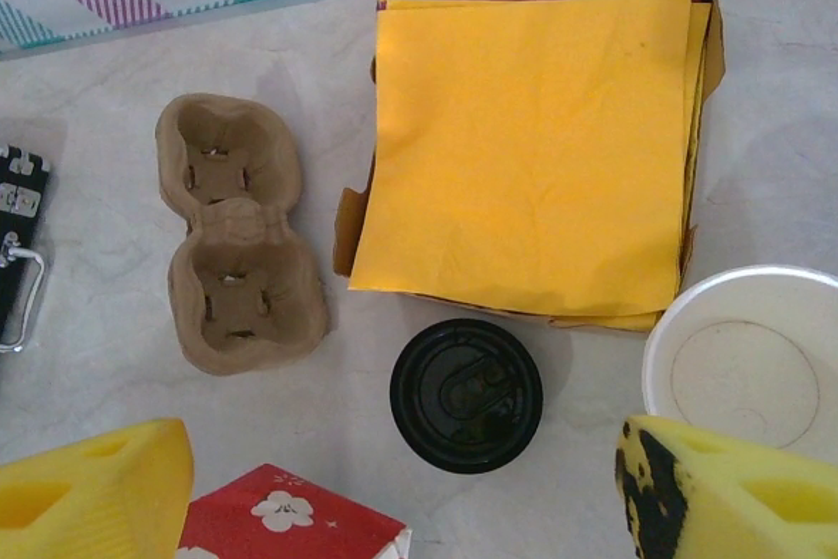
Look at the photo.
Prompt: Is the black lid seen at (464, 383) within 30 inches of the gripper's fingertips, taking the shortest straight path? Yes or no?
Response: yes

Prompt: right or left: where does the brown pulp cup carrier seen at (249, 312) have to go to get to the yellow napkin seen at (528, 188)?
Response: right

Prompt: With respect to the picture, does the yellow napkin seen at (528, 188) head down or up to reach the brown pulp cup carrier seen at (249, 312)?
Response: down

